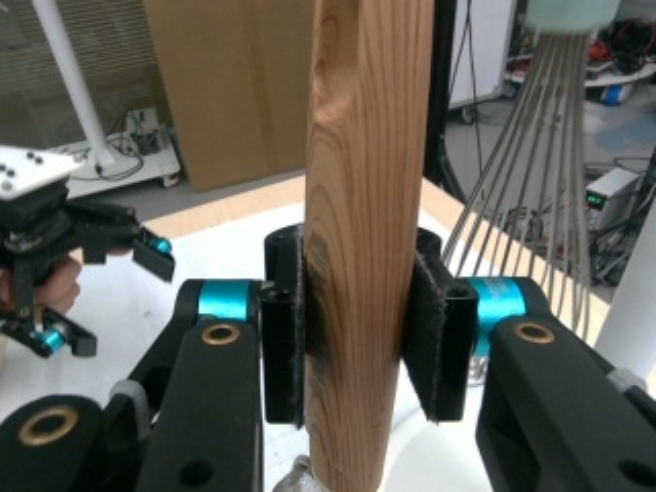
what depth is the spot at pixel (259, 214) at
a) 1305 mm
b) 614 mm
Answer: b)
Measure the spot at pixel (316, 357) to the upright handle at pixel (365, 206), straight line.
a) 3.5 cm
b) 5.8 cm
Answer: a)
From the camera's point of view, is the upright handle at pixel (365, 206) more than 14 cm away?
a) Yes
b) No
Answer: b)
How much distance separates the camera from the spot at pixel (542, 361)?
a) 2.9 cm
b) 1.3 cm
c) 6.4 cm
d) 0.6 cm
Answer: c)
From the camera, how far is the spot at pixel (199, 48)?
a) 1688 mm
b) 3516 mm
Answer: a)
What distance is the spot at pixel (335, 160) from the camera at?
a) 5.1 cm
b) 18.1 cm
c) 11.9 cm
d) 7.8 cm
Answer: d)
